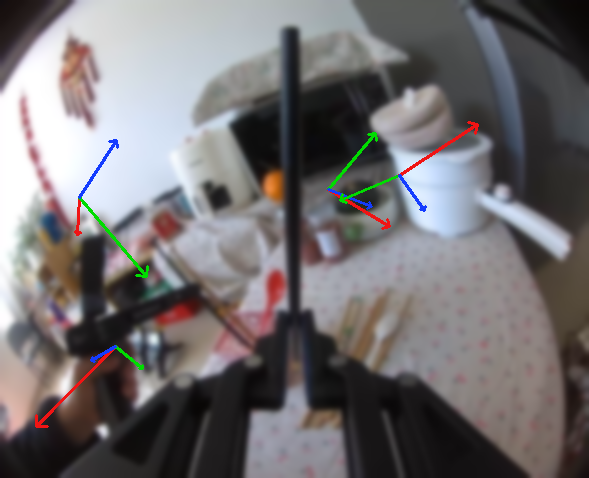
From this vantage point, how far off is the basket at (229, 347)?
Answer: Close to 29.7 centimeters.
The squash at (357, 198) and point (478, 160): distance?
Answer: It comes to 26.8 centimeters.
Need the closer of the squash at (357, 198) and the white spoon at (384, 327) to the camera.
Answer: Should be the white spoon.
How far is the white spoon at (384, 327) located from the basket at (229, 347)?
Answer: Best guess: 22.3 centimeters.
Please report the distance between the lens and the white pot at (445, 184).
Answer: It's roughly 32.0 centimeters from the lens.
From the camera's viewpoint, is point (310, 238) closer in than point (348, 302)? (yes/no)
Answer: no
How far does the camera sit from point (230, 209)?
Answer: About 70.8 centimeters from the camera.
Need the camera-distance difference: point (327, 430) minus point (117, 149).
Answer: That's about -54.8 centimeters.
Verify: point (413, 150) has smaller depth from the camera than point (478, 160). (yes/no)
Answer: no
